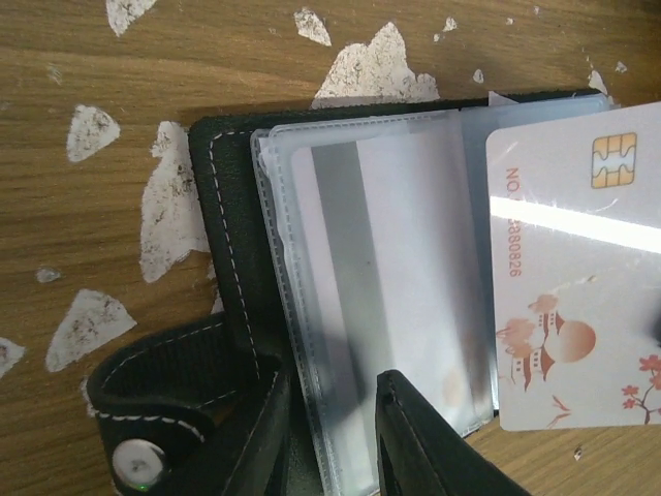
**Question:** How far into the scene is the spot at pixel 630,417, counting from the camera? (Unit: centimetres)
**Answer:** 11.0 centimetres.

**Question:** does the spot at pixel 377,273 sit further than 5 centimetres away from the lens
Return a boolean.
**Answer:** True

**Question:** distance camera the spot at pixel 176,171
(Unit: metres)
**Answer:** 0.086 metres.

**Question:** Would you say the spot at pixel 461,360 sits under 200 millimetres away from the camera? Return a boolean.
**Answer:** True

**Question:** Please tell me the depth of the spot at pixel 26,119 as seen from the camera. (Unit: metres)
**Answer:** 0.073 metres.

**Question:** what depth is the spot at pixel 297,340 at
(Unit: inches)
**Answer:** 3.7 inches.

